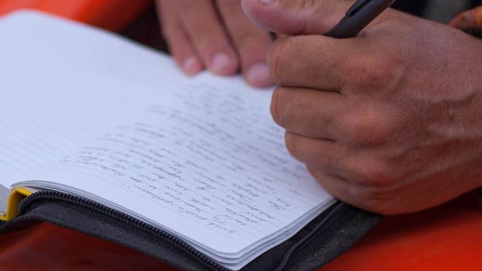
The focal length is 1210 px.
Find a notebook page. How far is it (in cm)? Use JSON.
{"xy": [198, 169], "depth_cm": 60.0}
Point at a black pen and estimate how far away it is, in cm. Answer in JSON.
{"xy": [367, 8], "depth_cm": 55.4}
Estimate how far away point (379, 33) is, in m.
0.582
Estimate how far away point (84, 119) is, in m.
0.641
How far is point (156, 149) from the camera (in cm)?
61.0
